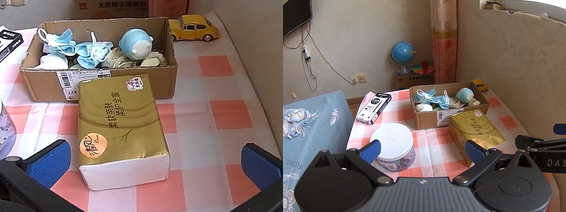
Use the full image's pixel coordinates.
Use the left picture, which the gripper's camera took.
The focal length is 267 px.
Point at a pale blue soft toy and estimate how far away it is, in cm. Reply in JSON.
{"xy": [136, 45], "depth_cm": 38.7}
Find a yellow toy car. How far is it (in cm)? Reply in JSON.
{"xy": [195, 29], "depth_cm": 51.1}
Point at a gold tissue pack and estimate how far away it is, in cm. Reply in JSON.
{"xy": [120, 127], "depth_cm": 29.0}
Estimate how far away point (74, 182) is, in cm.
29.8
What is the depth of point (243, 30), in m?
0.476
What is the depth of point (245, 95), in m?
0.412
